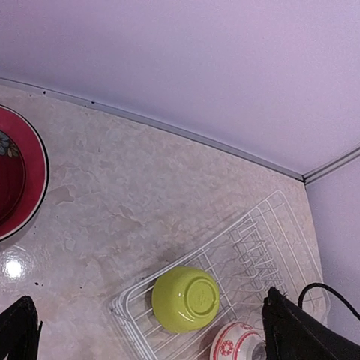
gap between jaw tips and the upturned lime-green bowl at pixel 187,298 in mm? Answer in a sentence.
The Euclidean distance from the gripper fingertips to the upturned lime-green bowl at pixel 187,298 is 277 mm.
